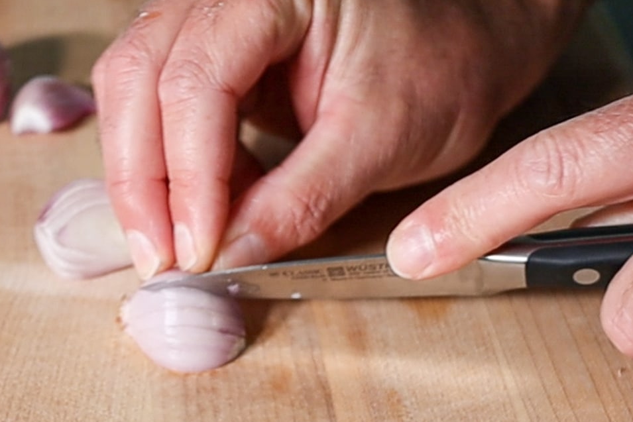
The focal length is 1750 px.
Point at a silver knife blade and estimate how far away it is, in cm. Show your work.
Position in the image: (355, 278)
Endpoints: (142, 288), (523, 275)
Size in the image = √((523 − 142)² + (288 − 275)²) = 381 px
Real size ≈ 10.3 cm
Depth = focal length × real size / size in the image = 1750 × 10.3 / 381 = 47.3 cm
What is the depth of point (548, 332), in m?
0.479
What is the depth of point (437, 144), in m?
0.498
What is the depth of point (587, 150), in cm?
42.7
